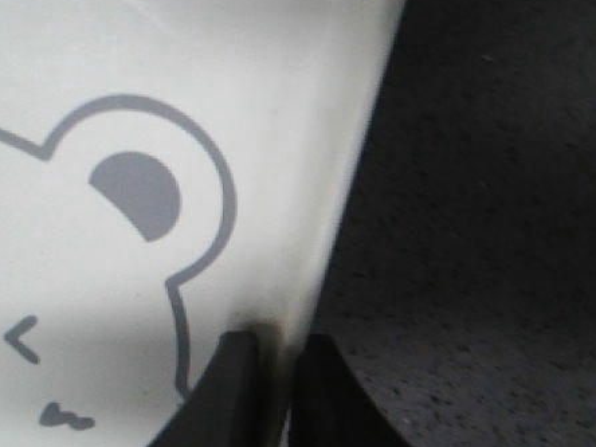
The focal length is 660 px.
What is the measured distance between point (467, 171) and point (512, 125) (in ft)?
0.087

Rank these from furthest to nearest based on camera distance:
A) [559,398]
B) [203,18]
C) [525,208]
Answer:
[525,208], [559,398], [203,18]

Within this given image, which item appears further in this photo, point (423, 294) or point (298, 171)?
point (423, 294)

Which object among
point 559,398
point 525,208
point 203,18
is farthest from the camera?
point 525,208

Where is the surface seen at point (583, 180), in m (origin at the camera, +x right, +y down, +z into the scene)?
(0.110, -0.017, 0.260)

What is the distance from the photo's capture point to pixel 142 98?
0.353 feet

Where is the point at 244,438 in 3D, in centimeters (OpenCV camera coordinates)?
(-0.6, 2.6, 8.2)

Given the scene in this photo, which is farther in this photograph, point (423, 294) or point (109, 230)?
point (423, 294)

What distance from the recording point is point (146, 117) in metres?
0.108

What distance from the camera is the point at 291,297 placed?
11.6 cm

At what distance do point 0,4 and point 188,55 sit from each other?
31mm

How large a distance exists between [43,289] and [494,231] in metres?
0.182

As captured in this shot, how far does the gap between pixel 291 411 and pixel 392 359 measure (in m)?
0.143

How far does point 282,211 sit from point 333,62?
0.086ft

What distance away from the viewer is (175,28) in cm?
10.5

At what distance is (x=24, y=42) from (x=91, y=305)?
4.6cm

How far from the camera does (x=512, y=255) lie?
0.254 meters

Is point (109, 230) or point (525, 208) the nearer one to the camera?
point (109, 230)

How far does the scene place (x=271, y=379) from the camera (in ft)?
0.366

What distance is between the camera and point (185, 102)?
10.7 cm

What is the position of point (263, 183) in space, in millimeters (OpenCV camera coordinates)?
(-6, -7, 110)

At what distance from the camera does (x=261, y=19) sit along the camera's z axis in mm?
104

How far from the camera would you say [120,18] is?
10.5 cm
